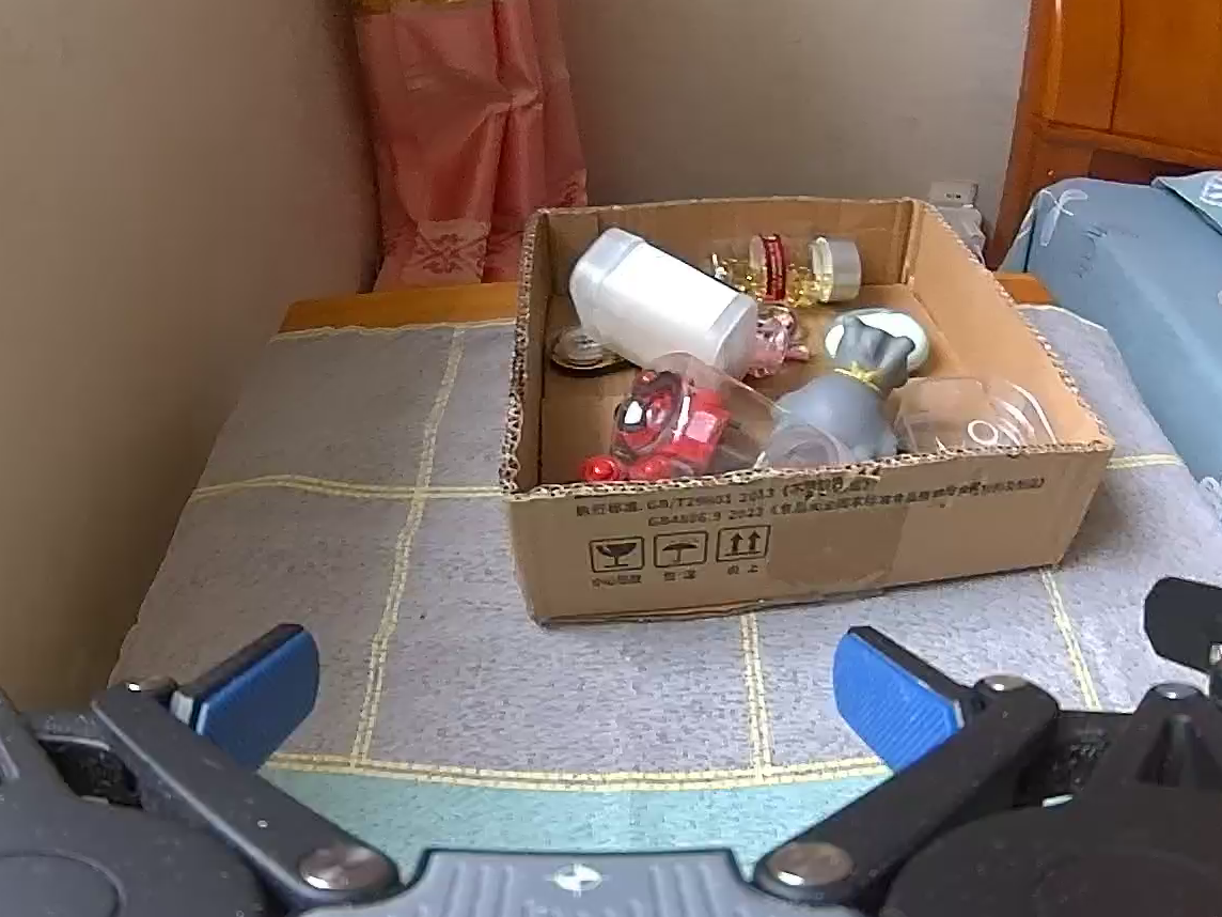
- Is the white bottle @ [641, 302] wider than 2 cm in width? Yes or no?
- yes
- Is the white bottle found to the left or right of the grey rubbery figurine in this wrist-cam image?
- left
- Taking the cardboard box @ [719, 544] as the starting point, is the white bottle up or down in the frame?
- up
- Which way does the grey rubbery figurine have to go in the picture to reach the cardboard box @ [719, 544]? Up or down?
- down
